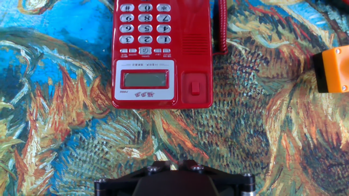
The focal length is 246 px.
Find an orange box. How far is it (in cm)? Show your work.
Pixel: (331, 69)
Edge pixels: (330, 49), (330, 92)
Span in the image = 92 − 49 = 43 px
Physical span ≈ 7.2 cm
Depth = focal length × physical span / span in the image = 246 × 7.2 / 43 = 41.2 cm
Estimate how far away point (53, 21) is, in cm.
43.9
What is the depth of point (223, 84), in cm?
44.8
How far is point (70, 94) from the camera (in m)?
0.442
